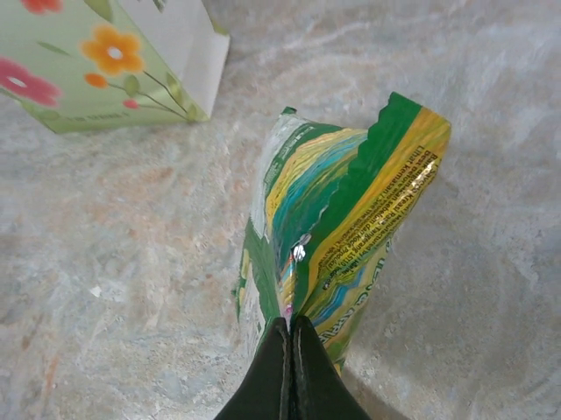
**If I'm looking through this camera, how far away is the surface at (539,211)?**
Maybe 8.4 inches.

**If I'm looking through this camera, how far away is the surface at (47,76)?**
Maybe 11.0 inches.

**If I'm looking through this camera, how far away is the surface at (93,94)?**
Maybe 11.6 inches.

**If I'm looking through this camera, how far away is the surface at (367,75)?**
Maybe 11.8 inches.

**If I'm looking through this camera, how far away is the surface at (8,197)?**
Maybe 14.8 inches.

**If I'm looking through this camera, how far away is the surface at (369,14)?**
Maybe 13.1 inches.

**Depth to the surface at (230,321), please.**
Roughly 9.5 inches from the viewpoint.

